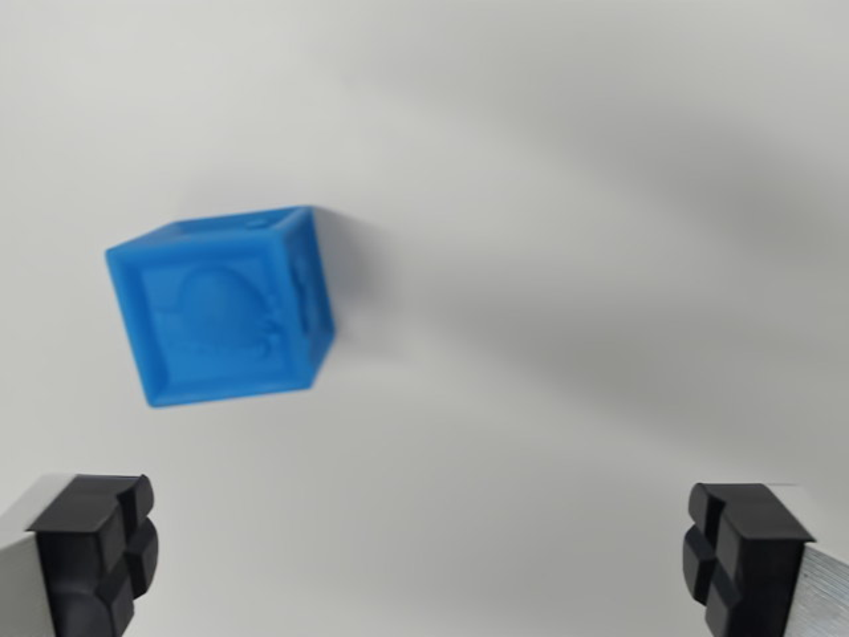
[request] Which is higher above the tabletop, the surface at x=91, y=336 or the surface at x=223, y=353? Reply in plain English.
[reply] It's the surface at x=223, y=353.
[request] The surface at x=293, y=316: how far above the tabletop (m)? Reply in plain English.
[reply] Its height is 0.051 m.
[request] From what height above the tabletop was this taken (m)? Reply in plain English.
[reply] The camera is at 0.254 m.
